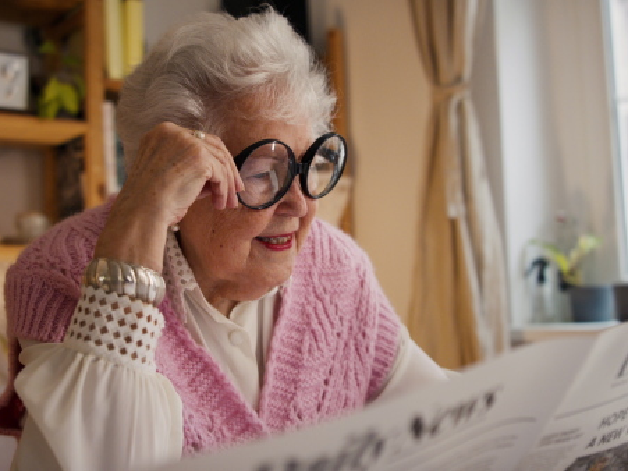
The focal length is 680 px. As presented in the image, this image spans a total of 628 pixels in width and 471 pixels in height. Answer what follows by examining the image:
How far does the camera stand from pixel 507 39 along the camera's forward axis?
103 inches

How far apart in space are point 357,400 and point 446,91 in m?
1.73

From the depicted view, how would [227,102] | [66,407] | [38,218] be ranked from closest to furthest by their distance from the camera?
[66,407], [227,102], [38,218]

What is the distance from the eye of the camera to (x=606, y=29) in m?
2.50

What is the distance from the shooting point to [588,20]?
2.54 m

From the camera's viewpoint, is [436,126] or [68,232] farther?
[436,126]

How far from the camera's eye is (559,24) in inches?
104

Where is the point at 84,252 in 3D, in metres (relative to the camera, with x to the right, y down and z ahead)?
(-0.33, 0.02, 0.97)

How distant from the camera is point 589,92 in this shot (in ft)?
8.39

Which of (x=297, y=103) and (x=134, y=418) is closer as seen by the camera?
(x=134, y=418)

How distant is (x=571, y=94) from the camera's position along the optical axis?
2.61 m

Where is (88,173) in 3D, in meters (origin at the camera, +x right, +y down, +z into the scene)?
(-0.77, -0.21, 2.30)

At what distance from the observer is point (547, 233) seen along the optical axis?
2.65 metres

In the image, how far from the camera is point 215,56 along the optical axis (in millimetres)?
1002

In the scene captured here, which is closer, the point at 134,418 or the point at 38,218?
the point at 134,418

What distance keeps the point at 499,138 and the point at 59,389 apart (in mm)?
2162

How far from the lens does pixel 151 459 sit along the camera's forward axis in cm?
75

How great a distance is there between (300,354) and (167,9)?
7.07 feet

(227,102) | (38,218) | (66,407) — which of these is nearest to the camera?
(66,407)

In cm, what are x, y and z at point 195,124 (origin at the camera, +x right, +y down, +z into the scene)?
(-17, -16, 100)

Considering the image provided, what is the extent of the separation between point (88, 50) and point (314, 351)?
1667 millimetres

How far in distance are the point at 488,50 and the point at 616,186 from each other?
0.68 meters

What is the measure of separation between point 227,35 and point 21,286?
0.47 meters
